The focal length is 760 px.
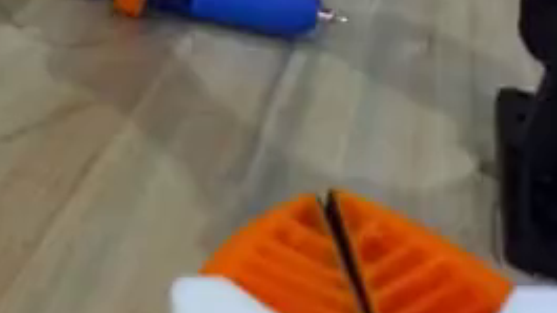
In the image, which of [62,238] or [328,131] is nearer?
[62,238]

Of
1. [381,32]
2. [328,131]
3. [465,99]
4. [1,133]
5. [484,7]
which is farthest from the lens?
[484,7]

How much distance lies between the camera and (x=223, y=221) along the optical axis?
1.442 ft

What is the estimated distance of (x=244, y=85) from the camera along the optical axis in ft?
1.87

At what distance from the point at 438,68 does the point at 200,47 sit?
18.7 cm

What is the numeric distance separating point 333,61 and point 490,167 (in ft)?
0.51

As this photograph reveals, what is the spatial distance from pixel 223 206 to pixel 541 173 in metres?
0.19

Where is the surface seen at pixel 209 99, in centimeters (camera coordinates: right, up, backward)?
(-5.0, 4.0, -54.6)

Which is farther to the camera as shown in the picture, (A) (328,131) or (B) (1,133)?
(A) (328,131)

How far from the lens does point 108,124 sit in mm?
501

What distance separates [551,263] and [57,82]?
1.095 ft

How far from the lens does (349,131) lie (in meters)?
0.54

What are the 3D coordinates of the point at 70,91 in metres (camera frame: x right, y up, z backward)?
(-0.146, 0.047, -0.528)

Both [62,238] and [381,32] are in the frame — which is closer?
[62,238]

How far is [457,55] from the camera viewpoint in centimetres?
65.9

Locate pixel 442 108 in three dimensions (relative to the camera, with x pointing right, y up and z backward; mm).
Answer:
(116, 34, -587)

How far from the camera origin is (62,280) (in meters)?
0.38

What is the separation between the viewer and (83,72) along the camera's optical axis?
1.811ft

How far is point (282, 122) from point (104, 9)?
0.21 m

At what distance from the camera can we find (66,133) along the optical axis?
0.48 m

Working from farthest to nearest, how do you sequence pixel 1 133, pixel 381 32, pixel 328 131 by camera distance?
pixel 381 32, pixel 328 131, pixel 1 133

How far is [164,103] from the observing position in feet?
1.74

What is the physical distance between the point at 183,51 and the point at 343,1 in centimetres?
18.9
